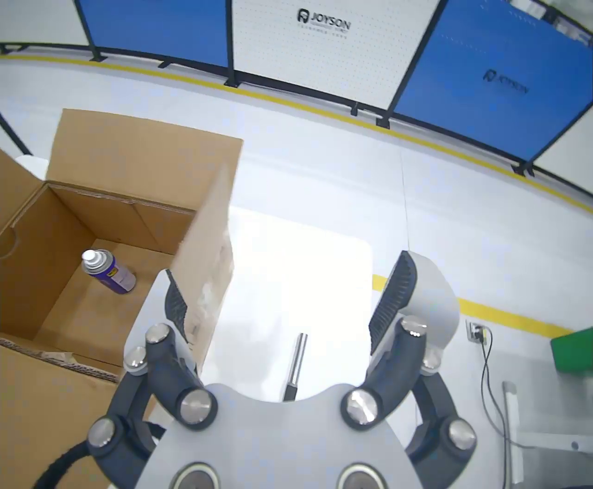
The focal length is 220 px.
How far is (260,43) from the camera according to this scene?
1798mm

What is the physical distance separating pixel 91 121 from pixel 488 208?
2.361m

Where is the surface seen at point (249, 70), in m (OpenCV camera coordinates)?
(-0.326, -1.699, 2.002)

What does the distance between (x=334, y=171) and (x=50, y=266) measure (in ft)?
5.133

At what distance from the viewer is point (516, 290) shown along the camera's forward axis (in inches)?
50.33

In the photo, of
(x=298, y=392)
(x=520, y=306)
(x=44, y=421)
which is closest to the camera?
(x=44, y=421)

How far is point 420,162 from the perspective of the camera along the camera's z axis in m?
1.826

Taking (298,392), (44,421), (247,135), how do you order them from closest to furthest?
(44,421) < (298,392) < (247,135)

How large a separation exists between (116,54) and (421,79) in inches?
115.37

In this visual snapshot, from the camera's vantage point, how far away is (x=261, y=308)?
433mm

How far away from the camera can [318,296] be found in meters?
0.458

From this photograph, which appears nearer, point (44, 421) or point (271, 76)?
point (44, 421)

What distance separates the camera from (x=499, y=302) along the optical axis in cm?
121.7

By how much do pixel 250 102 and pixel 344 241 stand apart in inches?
78.01

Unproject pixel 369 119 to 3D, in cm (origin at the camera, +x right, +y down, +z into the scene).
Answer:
(84.5, -128.1, 209.1)

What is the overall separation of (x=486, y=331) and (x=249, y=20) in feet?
9.038

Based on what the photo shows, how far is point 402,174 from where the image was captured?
1704mm

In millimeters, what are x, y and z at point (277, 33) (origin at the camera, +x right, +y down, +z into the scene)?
(-47, -1809, 1708)

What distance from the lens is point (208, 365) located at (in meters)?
0.379

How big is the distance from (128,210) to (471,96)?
256.8cm

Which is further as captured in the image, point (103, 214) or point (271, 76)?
point (271, 76)

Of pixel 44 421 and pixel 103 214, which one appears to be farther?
pixel 103 214

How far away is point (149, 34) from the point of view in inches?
74.27
